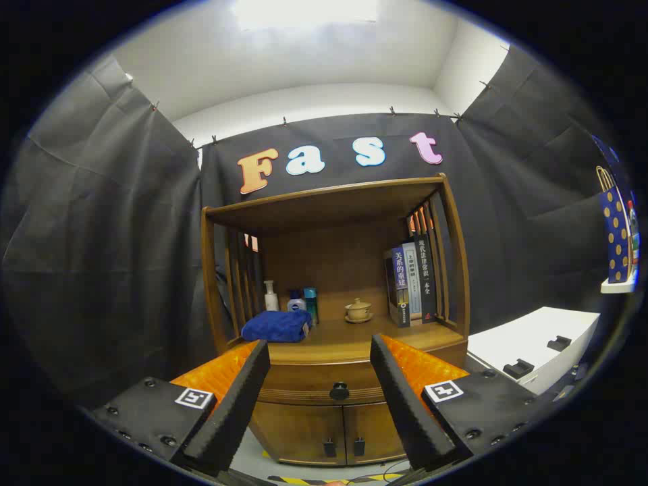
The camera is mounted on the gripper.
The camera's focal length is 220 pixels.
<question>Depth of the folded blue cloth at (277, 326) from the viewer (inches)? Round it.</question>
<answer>22 in.</answer>
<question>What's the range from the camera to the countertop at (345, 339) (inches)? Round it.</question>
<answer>21 in.</answer>
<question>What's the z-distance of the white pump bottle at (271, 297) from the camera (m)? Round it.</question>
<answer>0.77 m.</answer>
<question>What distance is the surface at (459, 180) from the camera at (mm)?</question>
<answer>1291 mm.</answer>
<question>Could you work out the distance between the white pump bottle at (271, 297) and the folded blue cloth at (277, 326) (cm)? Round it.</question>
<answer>22 cm.</answer>
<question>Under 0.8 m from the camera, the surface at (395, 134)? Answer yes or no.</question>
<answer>No.</answer>
